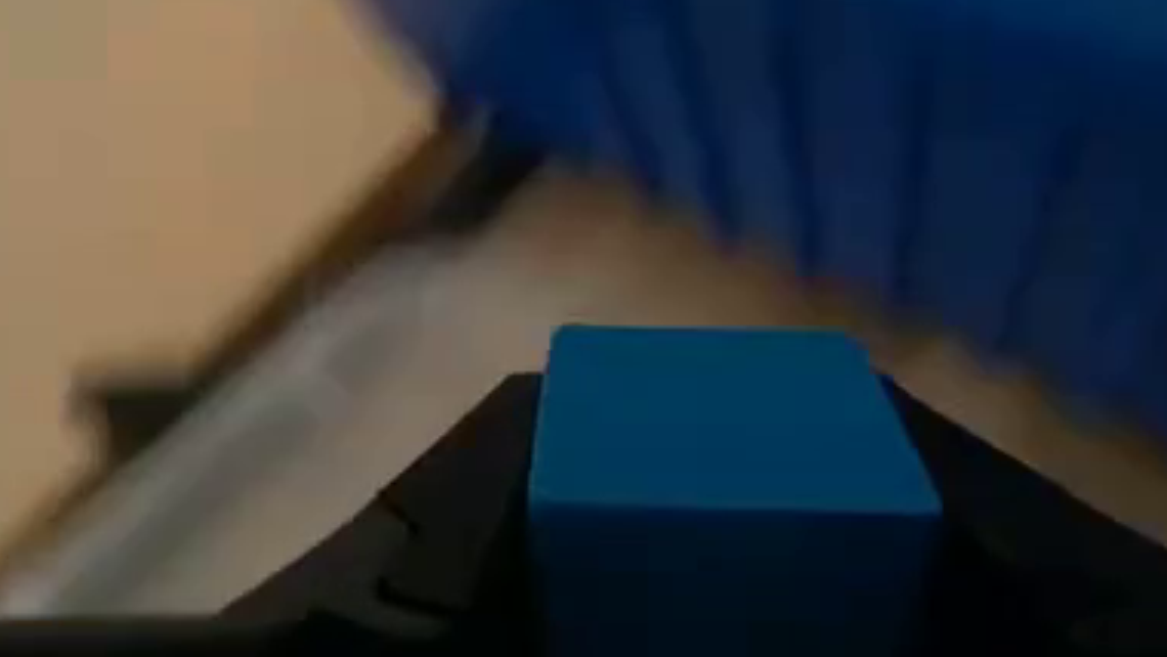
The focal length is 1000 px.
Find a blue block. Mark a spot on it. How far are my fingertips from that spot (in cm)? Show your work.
Where the fingertips would meet: at (698, 421), depth ≈ 11.0 cm
Blue block: at (735, 492), depth ≈ 7.5 cm
Forward = object depth − fingertip depth = 7.5 − 11.0 = -3.5 cm
Right of the fingertips ≈ 0.0 cm
Down from the fingertips ≈ 0.0 cm
Straight-line distance = √(forward² + right² + down²) = √((-3.5)² + 0.0² + 0.0²) = 3.5 cm
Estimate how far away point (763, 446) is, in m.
0.081
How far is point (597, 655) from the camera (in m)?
0.078
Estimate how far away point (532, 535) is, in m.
0.075
